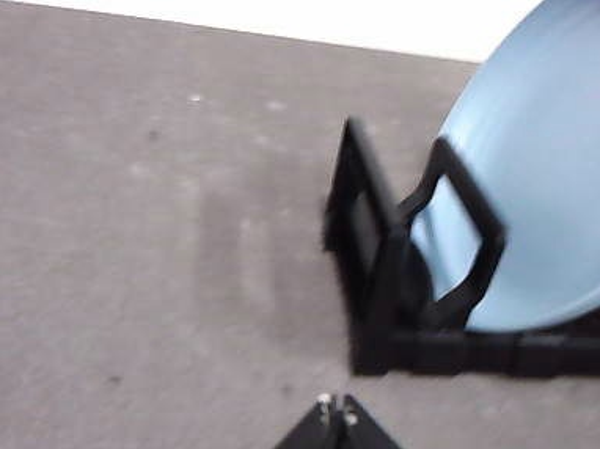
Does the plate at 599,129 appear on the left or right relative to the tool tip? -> Right
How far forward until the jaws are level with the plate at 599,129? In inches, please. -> 10 inches
